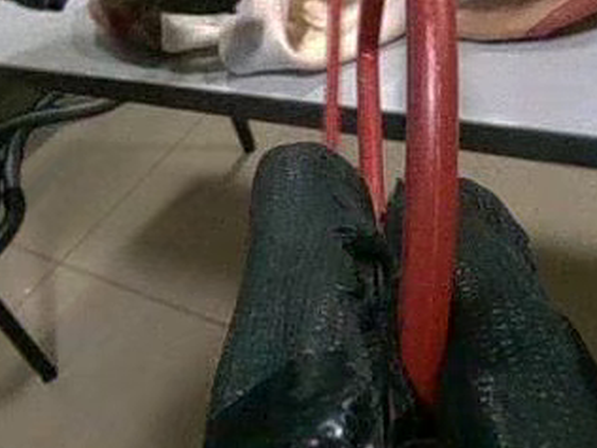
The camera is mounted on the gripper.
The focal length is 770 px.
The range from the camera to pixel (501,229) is 74 mm.
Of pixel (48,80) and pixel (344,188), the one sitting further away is pixel (48,80).
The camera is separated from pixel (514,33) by 306 mm.
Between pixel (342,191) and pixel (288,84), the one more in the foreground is pixel (342,191).
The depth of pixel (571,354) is 61 mm.
